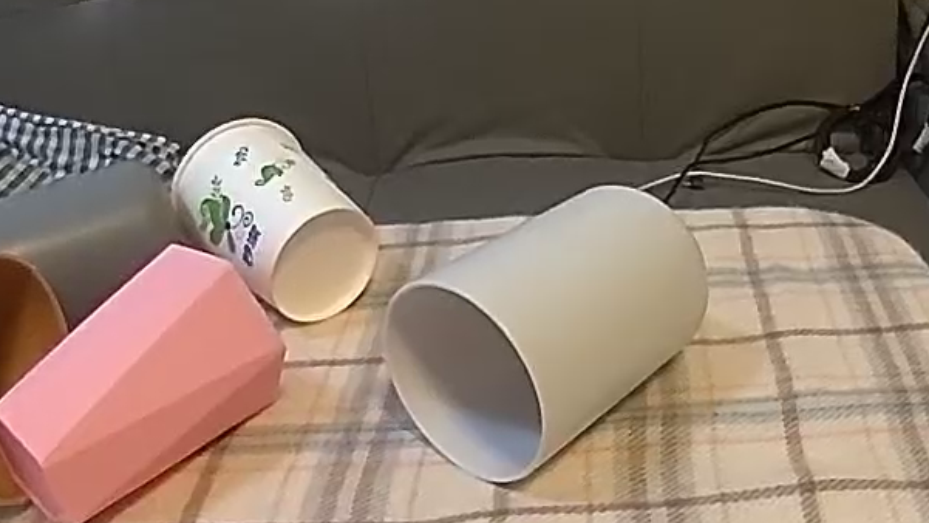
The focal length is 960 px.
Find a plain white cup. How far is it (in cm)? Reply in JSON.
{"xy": [541, 331], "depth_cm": 28.0}
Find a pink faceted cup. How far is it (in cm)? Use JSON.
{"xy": [139, 386], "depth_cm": 29.7}
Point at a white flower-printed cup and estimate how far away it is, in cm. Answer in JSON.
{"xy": [271, 215], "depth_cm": 37.7}
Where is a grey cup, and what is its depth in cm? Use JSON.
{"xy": [70, 239], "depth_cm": 37.5}
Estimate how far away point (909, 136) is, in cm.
91.2
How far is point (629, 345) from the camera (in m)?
0.31
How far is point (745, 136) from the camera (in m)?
0.97
